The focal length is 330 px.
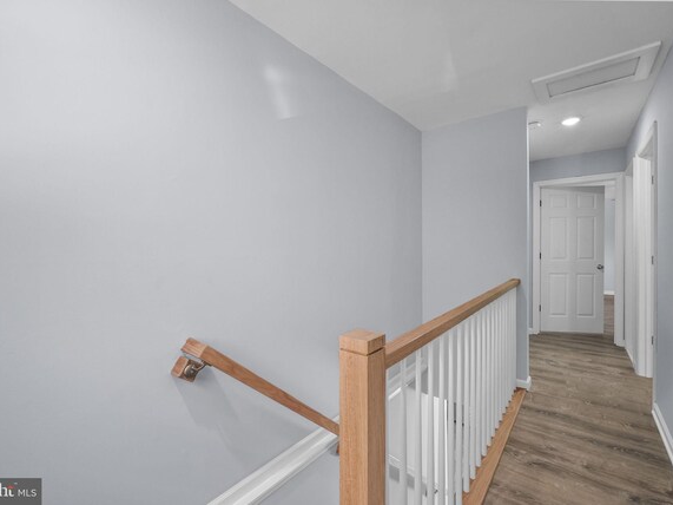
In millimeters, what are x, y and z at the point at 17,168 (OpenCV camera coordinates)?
(-1017, -268, 1063)

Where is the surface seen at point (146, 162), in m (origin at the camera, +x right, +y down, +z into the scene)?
(-0.77, -0.36, 1.35)

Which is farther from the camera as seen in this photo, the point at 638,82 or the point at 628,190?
the point at 628,190

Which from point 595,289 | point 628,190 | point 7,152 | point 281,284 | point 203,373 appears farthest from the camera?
point 595,289

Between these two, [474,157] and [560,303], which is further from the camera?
[560,303]

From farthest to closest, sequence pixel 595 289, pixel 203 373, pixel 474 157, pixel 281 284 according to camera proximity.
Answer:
pixel 595 289, pixel 474 157, pixel 281 284, pixel 203 373

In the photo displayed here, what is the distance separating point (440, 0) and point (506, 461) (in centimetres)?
246

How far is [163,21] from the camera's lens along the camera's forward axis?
1404 millimetres

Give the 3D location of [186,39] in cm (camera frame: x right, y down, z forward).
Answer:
(-66, -94, 148)

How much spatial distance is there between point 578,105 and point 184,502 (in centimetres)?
375

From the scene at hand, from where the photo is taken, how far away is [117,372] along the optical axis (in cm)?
126

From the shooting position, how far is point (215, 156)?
1587mm

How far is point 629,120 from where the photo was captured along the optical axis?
3.10m

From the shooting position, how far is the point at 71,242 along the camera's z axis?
1163 millimetres

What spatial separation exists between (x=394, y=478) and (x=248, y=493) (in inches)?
44.0

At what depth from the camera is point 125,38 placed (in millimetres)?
1293

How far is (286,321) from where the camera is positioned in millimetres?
1942

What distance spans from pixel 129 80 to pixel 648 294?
3.95 meters

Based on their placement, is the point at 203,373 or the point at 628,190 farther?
the point at 628,190

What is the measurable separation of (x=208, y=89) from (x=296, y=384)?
5.41 ft

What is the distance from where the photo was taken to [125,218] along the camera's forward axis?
50.9 inches

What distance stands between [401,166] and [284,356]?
1969mm

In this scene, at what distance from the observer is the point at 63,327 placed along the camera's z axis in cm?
114
